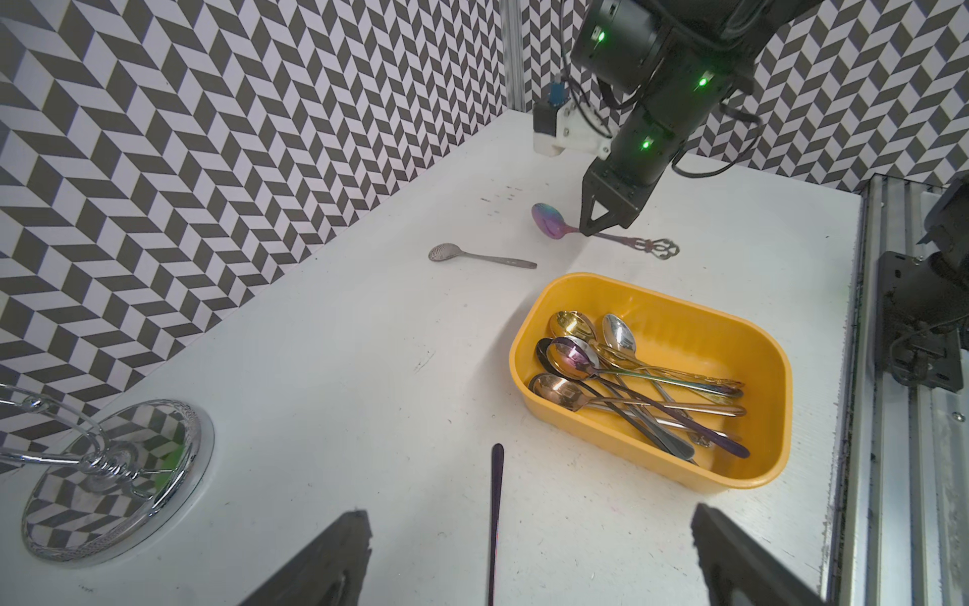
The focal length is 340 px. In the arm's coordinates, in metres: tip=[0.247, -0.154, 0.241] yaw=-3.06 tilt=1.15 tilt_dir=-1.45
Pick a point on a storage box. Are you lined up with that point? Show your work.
Storage box: at (688, 337)
Spot straight below the gripper: (539, 583)
Offset right in the picture ≈ 0.172 m
Offset up in the picture ≈ 0.202 m
Picture right, in the arm's axes = (cos(yaw), sin(yaw)) = (cos(-3.06), sin(-3.06)) = (-0.997, -0.082)
Picture up, in the arm's axes = (-sin(yaw), cos(yaw)) = (0.082, -0.997)
Move = offset right × picture right + offset up × picture up = 0.172 × (-0.997, -0.082) + 0.202 × (0.082, -0.997) = (-0.155, -0.215) m
Target = tip + move = (0.247, -0.154) + (-0.155, -0.215) = (0.092, -0.369) m
Distance to move = √((-0.155)² + (-0.215)²) = 0.265 m
Lined up (within 0.02 m)? 0.265 ≥ 0.02, so no
